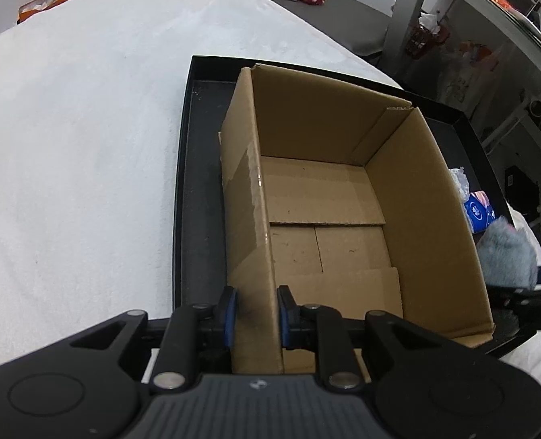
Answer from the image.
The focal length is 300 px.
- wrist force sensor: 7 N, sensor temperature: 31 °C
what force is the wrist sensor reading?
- 7 N
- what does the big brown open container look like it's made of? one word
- cardboard
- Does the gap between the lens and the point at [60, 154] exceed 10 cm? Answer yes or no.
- yes
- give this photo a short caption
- gripper over an open, empty box
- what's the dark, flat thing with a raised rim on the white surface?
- a black tray
